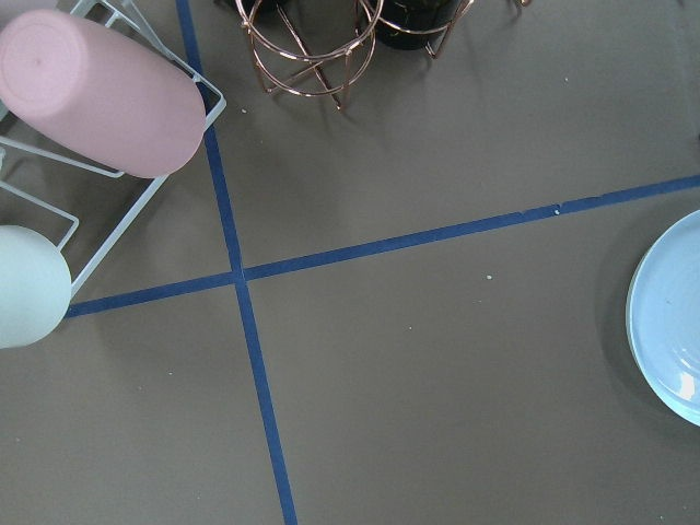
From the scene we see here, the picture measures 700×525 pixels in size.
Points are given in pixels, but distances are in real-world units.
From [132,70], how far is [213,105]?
133mm

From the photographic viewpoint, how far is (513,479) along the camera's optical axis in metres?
0.41

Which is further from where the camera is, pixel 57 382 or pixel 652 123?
pixel 652 123

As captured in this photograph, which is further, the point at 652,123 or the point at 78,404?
the point at 652,123

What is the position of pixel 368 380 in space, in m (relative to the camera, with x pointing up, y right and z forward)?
(-0.092, 0.014, 0.407)

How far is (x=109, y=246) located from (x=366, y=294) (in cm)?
20.5

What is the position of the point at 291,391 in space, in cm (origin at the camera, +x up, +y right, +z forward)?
(-10.0, -4.7, 40.4)

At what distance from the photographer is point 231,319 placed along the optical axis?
0.40m

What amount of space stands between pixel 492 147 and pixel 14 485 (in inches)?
18.23

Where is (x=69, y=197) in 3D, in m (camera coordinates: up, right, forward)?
(0.053, -0.220, 0.398)

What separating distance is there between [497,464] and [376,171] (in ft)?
0.84

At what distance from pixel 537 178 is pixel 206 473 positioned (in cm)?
35.5

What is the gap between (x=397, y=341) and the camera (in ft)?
1.34

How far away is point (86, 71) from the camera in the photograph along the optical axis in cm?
24.8

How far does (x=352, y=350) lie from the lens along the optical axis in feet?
1.34

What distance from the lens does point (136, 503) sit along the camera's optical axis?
397 mm

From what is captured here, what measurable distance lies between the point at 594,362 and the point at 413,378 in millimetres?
149

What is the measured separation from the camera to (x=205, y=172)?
0.40m

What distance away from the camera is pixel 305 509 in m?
0.40

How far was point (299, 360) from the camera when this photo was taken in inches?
15.95
